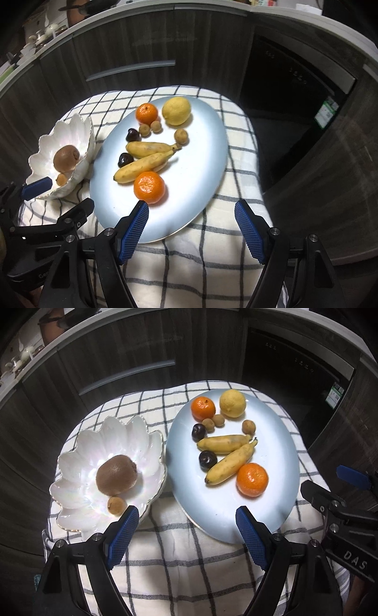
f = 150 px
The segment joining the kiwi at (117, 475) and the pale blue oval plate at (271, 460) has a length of 24.4 centimeters.
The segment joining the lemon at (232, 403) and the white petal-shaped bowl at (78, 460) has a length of 29.9 centimeters.
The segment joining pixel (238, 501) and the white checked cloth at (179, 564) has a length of 11.7 centimeters.
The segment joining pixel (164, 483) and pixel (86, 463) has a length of 17.6 centimeters.
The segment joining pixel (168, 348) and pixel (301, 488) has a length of 79.6 centimeters.
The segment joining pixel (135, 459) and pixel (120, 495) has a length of 6.7 centimeters.
